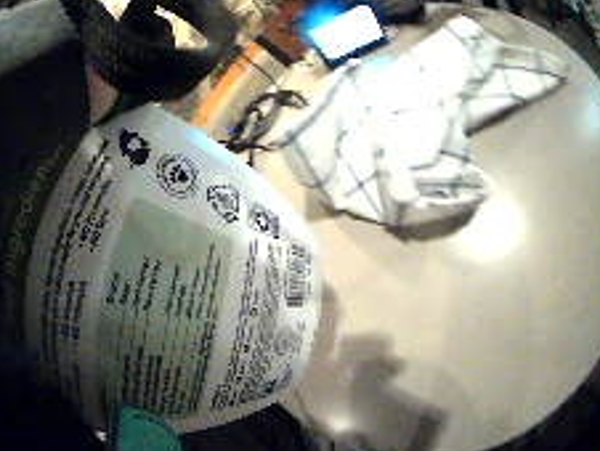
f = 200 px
**What is the distance between the point at [452, 311] and the point at [412, 343], measured point to point?
1: 1.0 inches
2: 0.6 inches
3: 1.7 inches
4: 2.9 inches**
3

**How far from the camera would you say the point at [452, 311] is?
1: 2.7 inches
2: 5.4 inches
3: 10.9 inches**
2

**Depth of the point at [306, 378] from the viewer?
1: 7.6 inches
2: 11.7 inches**
1

**In this picture, how far from the camera is the point at [362, 287]?
1: 11.1 inches
2: 7.4 inches**
2

**What's the depth to the point at [396, 263]?
1: 3.2 inches
2: 6.9 inches**
2

**In this picture, how far from the camera is the point at [412, 343]?
1: 4.0 inches
2: 12.3 inches
3: 5.8 inches
4: 8.5 inches**
3

**Calculate the distance from the point at [293, 189] to the point at [396, 263].
1: 4.4 inches
2: 6.4 inches**
2

**I want to know how far the point at [293, 189] is from the camera.
1: 15.9 inches
2: 10.7 inches**
2

